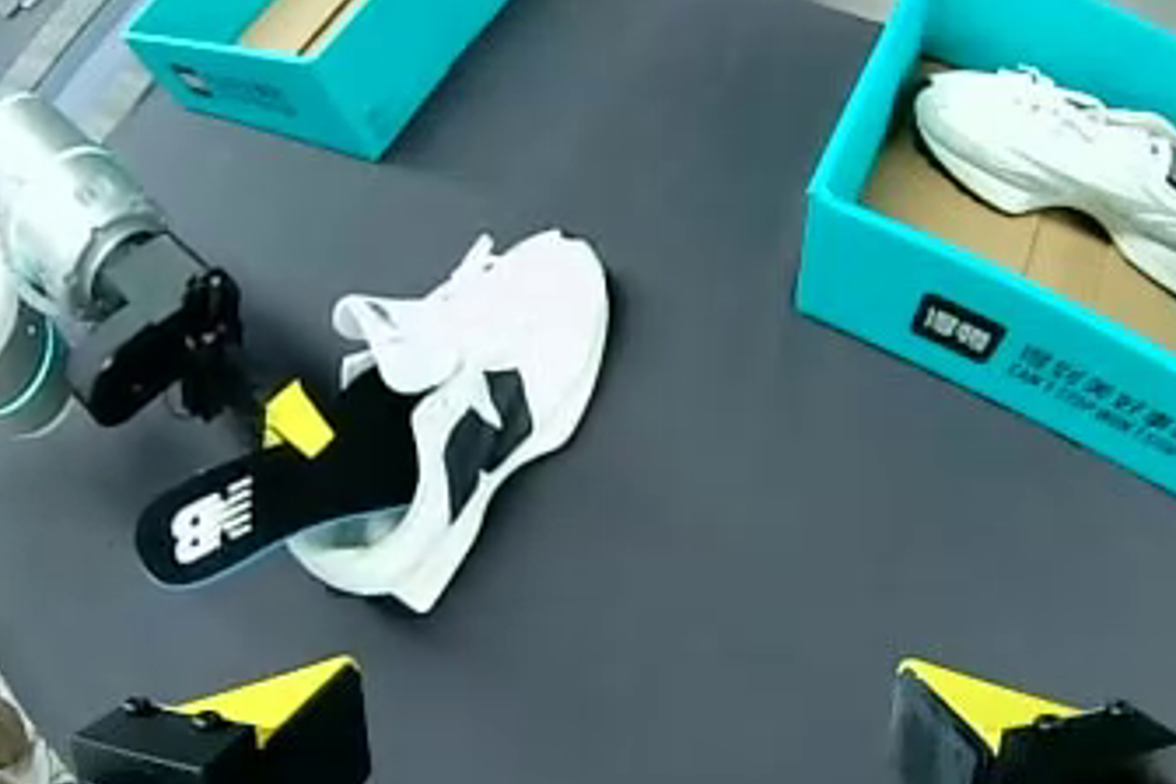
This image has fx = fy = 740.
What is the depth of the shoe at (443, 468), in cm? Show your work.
True size: about 25.5 cm
Edges: (417, 611), (486, 239)
Apparent size = sqrt((486 - 417)^2 + (611 - 239)^2) = 378 px
Distance = focal length * true size / apparent size = 740 * 25.5 / 378 = 49.9 cm
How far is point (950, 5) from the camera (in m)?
0.51
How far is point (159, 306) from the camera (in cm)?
36.1
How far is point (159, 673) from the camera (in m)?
0.50
